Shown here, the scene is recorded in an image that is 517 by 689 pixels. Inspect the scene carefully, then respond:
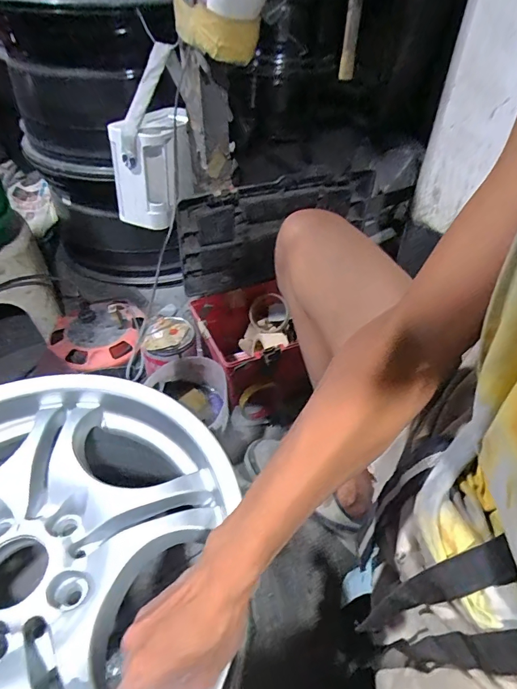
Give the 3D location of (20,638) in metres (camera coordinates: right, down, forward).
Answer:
(-0.210, 0.260, 0.367)

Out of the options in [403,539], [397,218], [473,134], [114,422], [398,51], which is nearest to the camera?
[403,539]

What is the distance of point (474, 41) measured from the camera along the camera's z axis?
56.6 centimetres

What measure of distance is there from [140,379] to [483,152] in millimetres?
694

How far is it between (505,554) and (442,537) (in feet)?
0.14

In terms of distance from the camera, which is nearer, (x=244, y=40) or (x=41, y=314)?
(x=244, y=40)

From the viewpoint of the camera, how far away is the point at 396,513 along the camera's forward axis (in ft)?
1.25

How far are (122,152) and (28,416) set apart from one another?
16.52 inches

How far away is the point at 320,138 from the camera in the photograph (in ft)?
5.20

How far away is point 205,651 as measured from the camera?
29.2 centimetres

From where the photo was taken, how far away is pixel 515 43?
52.1 centimetres

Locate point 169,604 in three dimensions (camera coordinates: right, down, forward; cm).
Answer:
(-6.8, 19.9, 31.7)

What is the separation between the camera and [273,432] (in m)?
0.80

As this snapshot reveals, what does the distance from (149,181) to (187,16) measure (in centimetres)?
23.4

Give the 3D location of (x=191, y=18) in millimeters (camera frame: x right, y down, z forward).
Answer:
(-91, -442, 563)

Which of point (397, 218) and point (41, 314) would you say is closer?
point (41, 314)

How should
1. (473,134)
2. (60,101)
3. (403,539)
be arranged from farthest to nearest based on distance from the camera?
(60,101), (473,134), (403,539)

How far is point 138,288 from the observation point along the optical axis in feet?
3.58

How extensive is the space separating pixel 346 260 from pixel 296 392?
0.43 m

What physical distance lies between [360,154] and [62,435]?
3.692ft

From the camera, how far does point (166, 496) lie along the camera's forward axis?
1.489 ft

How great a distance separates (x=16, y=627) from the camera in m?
0.38

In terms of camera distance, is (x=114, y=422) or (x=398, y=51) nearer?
(x=114, y=422)
